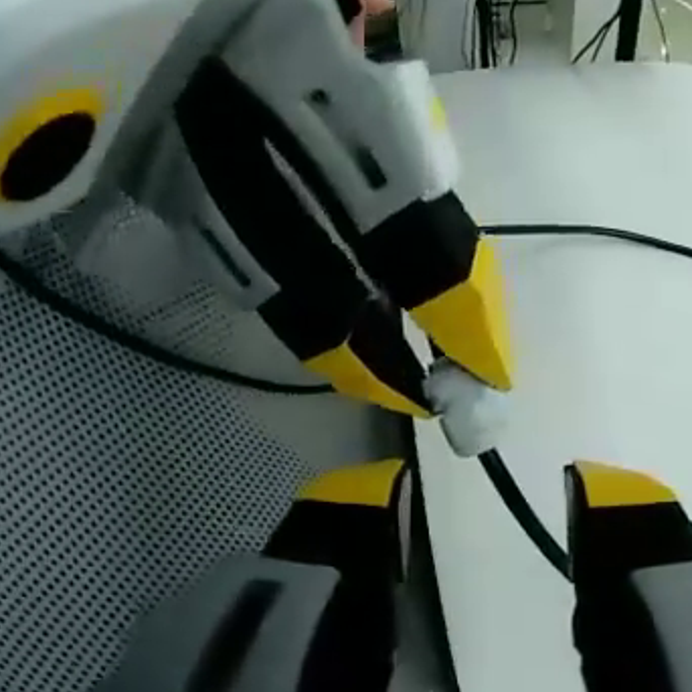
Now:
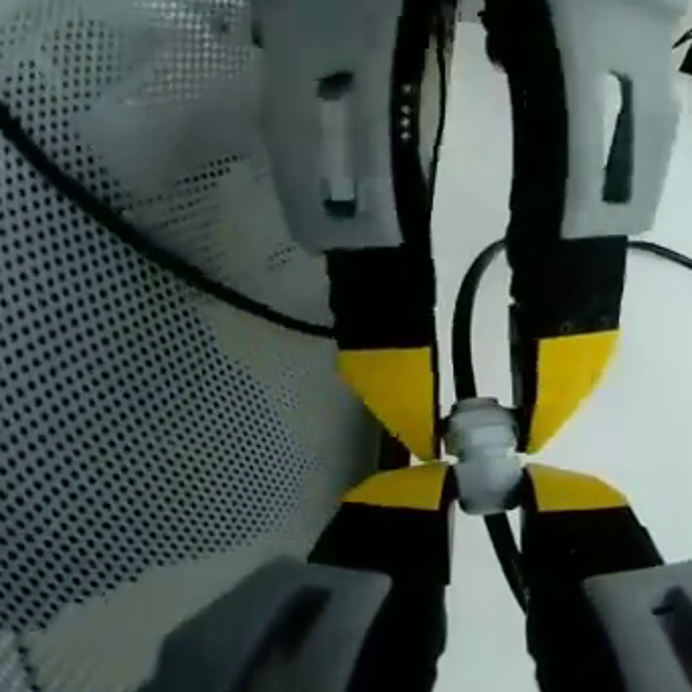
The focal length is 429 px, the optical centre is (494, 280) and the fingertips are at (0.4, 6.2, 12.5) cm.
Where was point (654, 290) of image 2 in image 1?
[614, 277]
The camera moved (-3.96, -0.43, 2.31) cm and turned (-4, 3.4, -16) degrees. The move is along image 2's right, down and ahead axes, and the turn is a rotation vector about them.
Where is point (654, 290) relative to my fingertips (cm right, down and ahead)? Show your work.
In image 1: (614, 277)
Lens distortion: too large to triangulate
Estimated depth ≈ 28.2 cm
Right of the camera ≈ 11.1 cm
Down from the camera ≈ 0.7 cm
From the fingertips = (right, down, depth) - fingertips = (11.1, 0.7, 28.2) - (0.4, 6.2, 12.5) = (10.7, -5.5, 15.7) cm
Would the fingertips close on that exact spot? no
